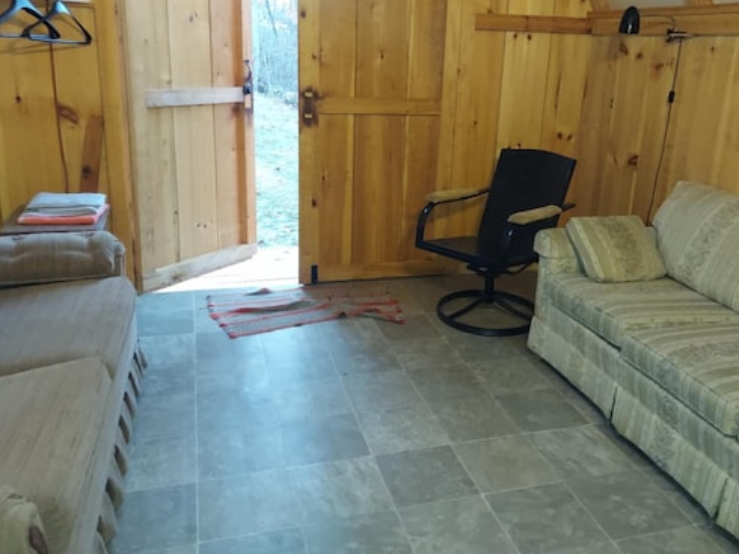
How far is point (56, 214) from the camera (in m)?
2.584
